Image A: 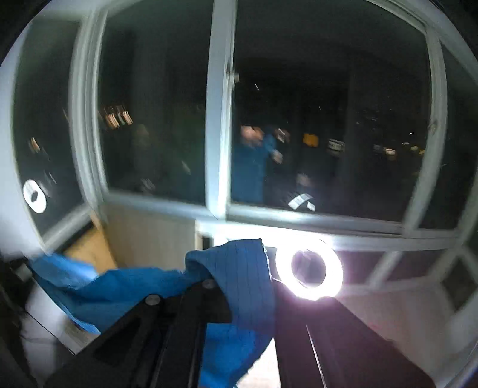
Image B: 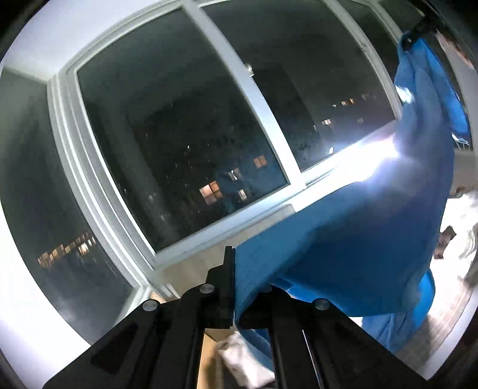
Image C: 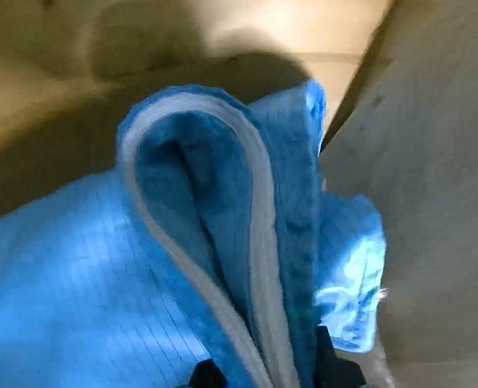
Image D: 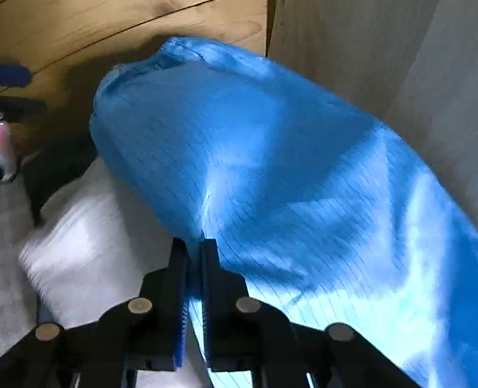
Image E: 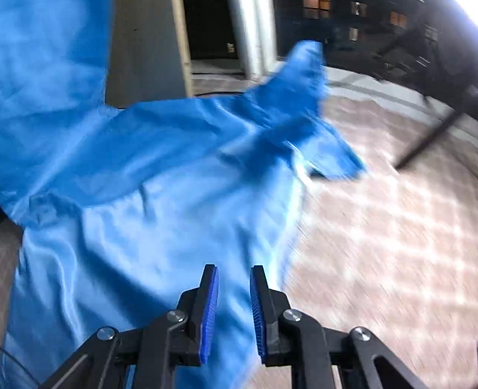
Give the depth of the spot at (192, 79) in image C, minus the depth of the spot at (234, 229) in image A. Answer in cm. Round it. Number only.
-52
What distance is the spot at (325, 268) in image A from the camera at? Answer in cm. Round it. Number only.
61
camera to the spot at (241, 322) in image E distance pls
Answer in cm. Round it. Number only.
13
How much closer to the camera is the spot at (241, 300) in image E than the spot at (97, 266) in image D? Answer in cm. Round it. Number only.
5
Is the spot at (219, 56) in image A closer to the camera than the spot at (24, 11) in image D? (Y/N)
N
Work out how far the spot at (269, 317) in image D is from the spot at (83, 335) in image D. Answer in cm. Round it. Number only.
5
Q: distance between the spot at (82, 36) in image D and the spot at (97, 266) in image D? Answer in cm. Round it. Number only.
23
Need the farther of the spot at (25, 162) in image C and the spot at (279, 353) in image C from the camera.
spot at (25, 162) in image C
